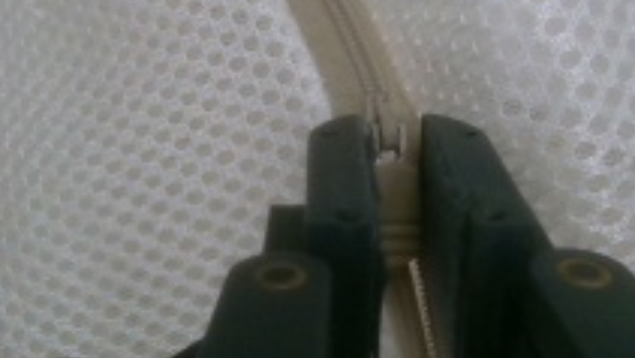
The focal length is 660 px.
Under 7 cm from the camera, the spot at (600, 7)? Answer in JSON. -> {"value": false}
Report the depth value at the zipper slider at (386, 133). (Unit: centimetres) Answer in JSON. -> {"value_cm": 9.7}
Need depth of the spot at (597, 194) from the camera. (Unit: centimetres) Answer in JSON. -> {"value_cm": 9.2}
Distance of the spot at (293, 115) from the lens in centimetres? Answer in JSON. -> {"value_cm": 9.7}
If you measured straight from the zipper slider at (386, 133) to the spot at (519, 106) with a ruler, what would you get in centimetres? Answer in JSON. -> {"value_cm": 1.9}
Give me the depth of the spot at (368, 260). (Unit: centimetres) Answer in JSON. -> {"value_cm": 7.5}
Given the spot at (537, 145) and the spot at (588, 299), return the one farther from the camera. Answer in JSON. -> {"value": "spot at (537, 145)"}
